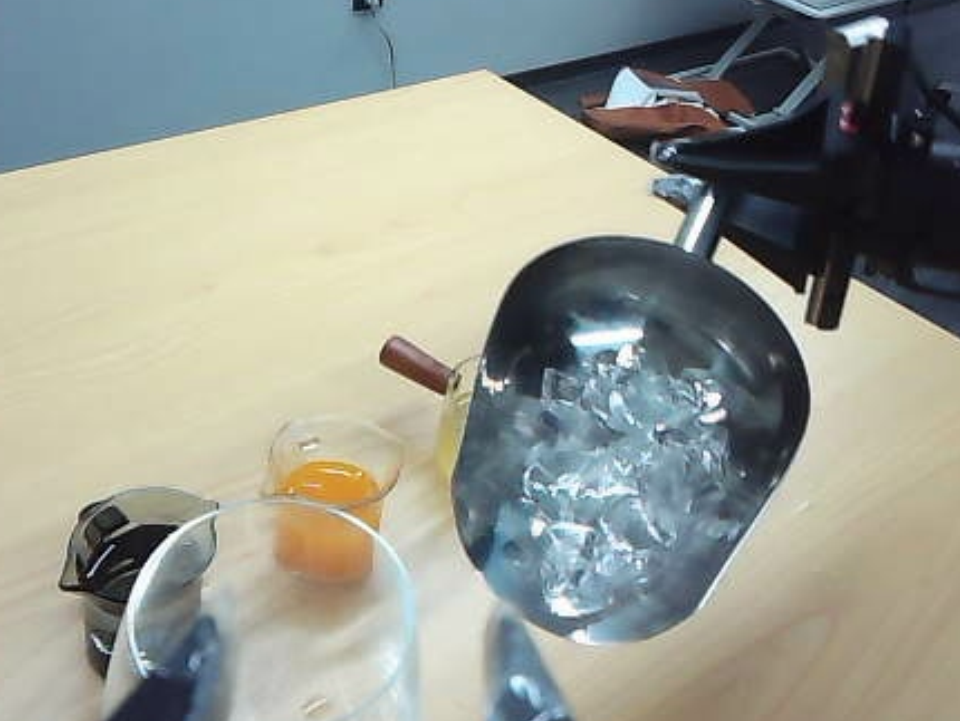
required lateral move for the ice scoop at (635, 427) = right
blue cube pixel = not found
